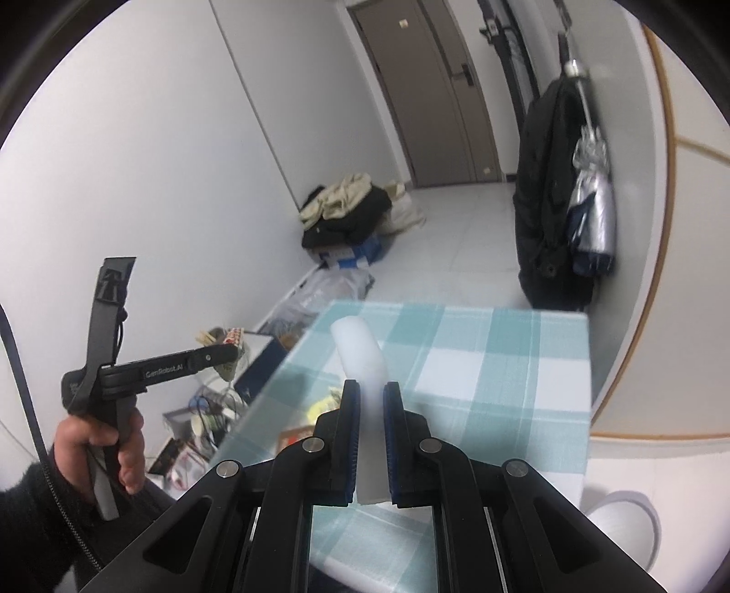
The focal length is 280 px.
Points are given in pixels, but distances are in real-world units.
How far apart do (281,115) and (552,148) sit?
4.718 ft

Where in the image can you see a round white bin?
(625,525)

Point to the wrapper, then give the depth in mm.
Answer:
(233, 338), 256 mm

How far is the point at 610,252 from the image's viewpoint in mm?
280

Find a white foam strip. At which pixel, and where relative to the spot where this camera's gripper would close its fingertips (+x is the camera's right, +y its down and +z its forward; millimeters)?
(361,351), offset (-7, -16, 31)

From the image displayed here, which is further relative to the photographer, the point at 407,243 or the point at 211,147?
the point at 407,243

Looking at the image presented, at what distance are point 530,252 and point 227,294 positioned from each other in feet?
3.704

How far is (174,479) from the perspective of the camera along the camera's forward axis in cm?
73.0

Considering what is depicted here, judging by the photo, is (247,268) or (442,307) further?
(247,268)

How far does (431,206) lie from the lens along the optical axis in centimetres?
195.7

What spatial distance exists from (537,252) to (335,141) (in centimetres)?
165.9

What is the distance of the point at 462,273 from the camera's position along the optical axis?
3.955ft

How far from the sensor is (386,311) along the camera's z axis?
1.505ft

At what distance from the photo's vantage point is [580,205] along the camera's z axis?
0.945 feet

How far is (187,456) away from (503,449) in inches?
43.08

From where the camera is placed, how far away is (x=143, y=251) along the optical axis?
76.6cm

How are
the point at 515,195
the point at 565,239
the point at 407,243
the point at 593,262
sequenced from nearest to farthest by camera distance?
the point at 593,262, the point at 565,239, the point at 515,195, the point at 407,243

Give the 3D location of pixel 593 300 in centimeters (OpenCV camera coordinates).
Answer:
(43.1, -3.0, 42.3)

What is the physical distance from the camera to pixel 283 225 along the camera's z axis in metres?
1.331

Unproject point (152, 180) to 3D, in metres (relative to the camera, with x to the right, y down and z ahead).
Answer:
(-0.836, -0.518, 0.730)
